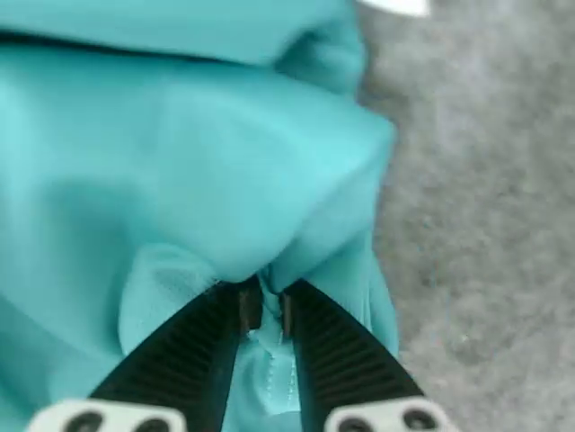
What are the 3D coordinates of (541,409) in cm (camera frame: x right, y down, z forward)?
(9.4, 7.4, 15.5)

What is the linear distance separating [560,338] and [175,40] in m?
0.149

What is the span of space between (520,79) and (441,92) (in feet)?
0.060

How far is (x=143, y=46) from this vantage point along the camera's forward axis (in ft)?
0.300

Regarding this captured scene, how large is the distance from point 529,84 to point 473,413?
0.124m

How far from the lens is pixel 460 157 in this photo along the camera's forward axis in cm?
10.7

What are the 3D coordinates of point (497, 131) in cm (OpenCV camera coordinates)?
(5.1, -2.1, 10.3)

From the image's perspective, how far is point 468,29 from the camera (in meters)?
0.092

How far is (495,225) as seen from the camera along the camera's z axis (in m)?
0.116

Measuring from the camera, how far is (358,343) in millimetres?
96

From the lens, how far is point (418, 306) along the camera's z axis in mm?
132

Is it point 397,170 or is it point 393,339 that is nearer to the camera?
point 397,170

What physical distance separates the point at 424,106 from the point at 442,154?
0.014m

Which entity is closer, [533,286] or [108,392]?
[108,392]

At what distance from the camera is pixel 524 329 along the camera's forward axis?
136 millimetres

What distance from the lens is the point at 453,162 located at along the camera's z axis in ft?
0.352

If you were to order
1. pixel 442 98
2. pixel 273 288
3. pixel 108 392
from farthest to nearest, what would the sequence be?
1. pixel 273 288
2. pixel 442 98
3. pixel 108 392

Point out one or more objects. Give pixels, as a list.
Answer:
- teal shirt (180,180)
